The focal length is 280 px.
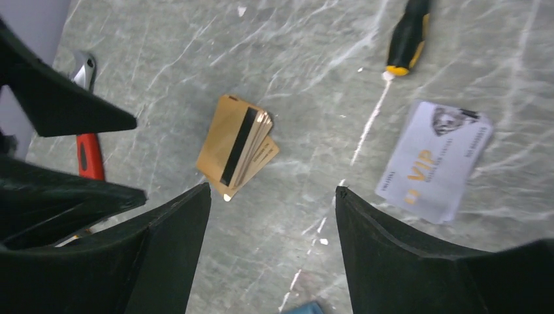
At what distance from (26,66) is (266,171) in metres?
0.208

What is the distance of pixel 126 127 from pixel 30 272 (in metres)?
0.251

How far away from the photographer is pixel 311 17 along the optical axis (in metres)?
0.279

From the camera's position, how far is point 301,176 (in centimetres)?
27.9

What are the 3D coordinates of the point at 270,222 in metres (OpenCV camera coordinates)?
(-0.012, 0.069, 0.291)

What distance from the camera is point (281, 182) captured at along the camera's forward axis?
0.942ft

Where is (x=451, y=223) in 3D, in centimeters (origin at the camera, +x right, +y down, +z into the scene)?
(13.5, 5.4, 22.5)

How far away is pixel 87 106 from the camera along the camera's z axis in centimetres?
24.0

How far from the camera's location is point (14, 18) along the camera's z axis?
0.425 meters

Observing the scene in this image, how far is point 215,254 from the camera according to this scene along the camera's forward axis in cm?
31.8

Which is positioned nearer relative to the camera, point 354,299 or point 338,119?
point 354,299

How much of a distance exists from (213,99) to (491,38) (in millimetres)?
266

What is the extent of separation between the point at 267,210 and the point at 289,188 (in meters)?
0.034

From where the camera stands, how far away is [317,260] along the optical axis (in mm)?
269

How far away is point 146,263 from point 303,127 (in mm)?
216

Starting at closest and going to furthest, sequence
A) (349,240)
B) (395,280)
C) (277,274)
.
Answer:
(395,280), (349,240), (277,274)

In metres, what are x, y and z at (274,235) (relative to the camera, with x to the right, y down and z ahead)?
(-0.008, 0.081, 0.289)

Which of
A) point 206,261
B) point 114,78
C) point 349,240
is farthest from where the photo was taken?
point 114,78

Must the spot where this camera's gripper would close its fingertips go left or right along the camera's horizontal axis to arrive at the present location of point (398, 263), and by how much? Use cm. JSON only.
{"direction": "right", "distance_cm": 3.3}

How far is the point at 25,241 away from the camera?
17.6 cm

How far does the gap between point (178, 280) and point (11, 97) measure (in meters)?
0.561

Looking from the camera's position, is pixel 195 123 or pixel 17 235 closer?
pixel 17 235

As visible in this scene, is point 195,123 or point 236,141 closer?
point 236,141

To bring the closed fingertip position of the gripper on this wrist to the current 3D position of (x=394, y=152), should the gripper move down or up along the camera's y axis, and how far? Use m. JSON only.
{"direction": "up", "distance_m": 0.021}

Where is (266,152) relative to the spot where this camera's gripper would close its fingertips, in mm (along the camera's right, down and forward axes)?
(-11, -22, 144)

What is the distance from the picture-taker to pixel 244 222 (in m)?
0.304

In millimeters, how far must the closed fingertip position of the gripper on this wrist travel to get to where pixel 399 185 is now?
135
